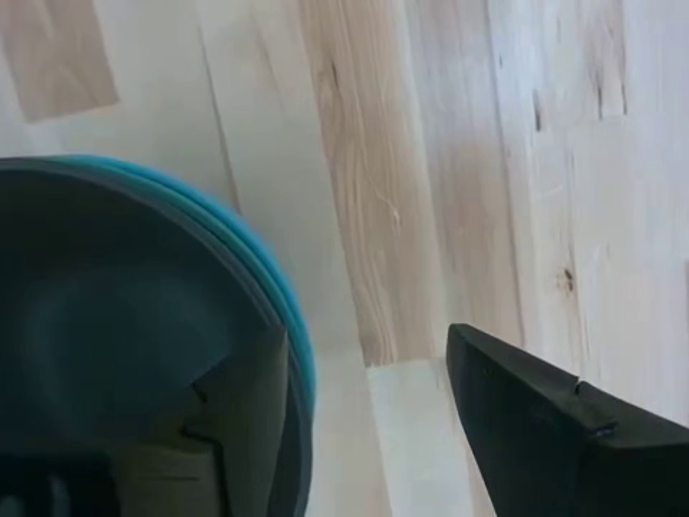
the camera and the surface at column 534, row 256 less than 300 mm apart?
yes
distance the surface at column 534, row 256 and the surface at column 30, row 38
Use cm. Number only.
24.8
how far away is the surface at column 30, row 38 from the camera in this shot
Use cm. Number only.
20.0
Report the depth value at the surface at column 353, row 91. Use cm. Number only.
20.5
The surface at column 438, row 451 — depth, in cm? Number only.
24.5
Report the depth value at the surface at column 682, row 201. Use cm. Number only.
21.5
